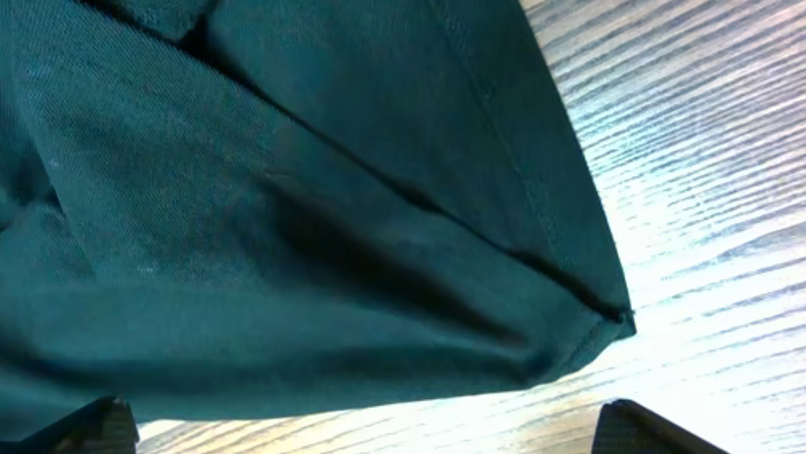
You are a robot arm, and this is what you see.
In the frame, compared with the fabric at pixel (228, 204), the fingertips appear lower.
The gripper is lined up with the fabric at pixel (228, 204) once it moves 48mm to the left and 5mm up.
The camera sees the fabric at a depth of 182mm.
